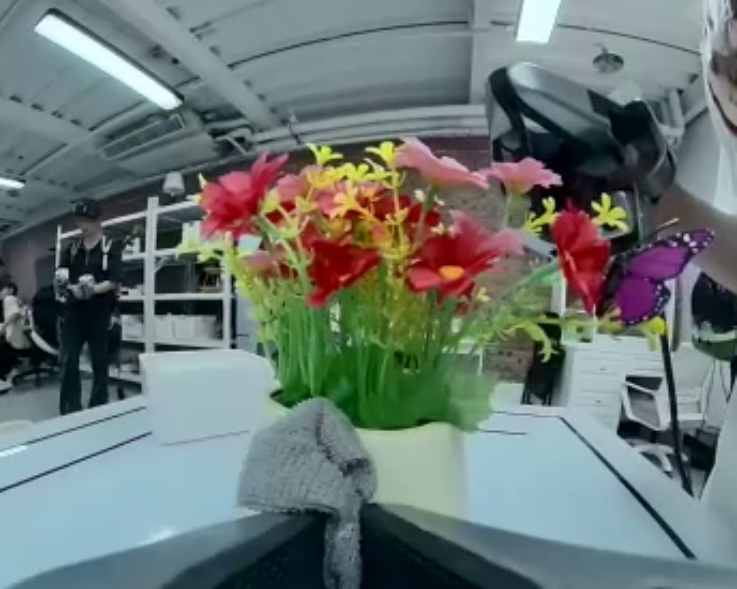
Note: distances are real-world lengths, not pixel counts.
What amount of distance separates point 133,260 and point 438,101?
3480 mm

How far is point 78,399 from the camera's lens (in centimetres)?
175.1

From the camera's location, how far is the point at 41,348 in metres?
2.700

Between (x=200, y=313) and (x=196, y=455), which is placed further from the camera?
(x=200, y=313)

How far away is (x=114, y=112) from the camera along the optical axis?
263.1 centimetres

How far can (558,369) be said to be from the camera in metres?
2.314

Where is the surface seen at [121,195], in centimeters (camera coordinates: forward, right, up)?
(372.1, -334.4, 147.8)

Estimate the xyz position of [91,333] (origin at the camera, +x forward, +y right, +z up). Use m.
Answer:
(1.937, -2.091, -0.226)

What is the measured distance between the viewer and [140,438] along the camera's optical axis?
0.247 metres

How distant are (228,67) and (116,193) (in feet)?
8.969

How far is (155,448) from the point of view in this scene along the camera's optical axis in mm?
231

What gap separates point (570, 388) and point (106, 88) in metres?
4.717

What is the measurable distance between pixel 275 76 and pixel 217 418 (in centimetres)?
317.0

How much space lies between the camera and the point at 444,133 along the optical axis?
2.865 metres

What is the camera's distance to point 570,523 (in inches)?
6.49

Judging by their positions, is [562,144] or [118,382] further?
[118,382]

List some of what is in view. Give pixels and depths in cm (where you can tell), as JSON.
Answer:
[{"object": "grey cloth", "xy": [309, 459]}, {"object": "white flower pot", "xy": [423, 467], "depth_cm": 12.2}]

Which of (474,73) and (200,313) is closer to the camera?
(474,73)
